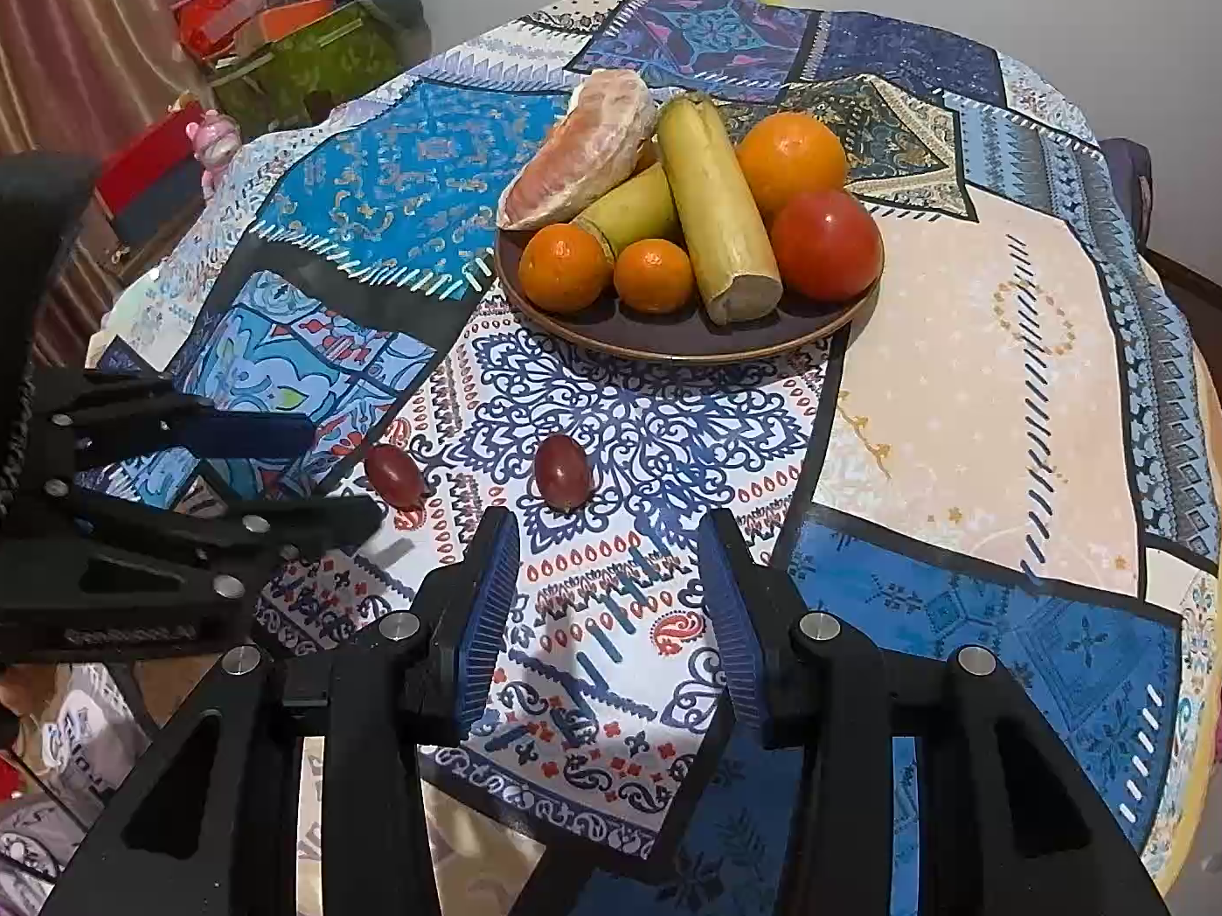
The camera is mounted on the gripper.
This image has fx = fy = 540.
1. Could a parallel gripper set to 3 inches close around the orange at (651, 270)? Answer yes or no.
Yes
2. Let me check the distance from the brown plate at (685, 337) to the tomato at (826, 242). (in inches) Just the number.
2.8
